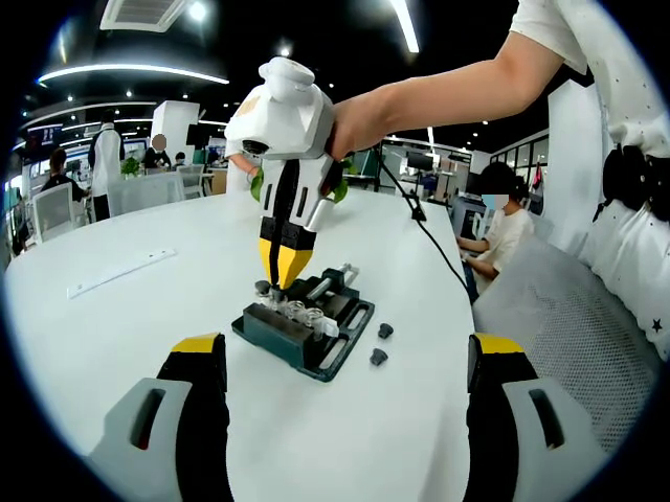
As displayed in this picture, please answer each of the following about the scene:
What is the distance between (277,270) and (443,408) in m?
0.23

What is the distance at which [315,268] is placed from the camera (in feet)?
1.40

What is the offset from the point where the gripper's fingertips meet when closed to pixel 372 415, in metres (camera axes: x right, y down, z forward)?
(0.022, 0.098, 0.042)

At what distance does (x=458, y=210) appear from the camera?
2.72 meters

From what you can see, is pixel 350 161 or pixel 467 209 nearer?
pixel 350 161

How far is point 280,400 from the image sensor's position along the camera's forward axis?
0.534ft

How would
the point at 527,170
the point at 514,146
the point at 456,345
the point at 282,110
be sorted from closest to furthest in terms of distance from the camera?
1. the point at 282,110
2. the point at 456,345
3. the point at 527,170
4. the point at 514,146

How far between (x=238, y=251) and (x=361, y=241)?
0.32m

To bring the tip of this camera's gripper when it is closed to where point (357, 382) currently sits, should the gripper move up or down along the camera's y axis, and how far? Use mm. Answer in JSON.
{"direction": "down", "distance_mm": 82}

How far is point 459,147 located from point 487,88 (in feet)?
22.72

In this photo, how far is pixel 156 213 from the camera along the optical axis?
0.65 meters

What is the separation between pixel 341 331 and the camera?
0.26 meters

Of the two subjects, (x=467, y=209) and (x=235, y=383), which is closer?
(x=235, y=383)

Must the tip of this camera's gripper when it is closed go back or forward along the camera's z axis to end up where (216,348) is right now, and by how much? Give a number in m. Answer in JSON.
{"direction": "back", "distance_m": 0.037}

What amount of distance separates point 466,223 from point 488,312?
8.242ft

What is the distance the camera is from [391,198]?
1542mm

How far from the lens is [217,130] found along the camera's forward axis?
485.4cm

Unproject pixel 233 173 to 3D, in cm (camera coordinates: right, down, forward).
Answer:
(-81.0, -52.4, 142.5)

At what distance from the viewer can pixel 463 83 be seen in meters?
0.15

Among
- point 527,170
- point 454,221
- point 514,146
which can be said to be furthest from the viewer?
point 514,146

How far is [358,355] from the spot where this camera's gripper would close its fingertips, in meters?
0.14

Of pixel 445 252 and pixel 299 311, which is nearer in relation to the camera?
pixel 299 311

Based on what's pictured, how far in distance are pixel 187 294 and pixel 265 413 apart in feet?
0.77

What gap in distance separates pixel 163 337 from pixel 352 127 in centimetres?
32.0

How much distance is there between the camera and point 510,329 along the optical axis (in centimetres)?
22.9

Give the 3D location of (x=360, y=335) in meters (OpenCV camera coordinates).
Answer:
(0.020, 0.115, 0.265)

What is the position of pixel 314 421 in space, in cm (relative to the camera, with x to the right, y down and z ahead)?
(-2.6, 15.5, 14.6)
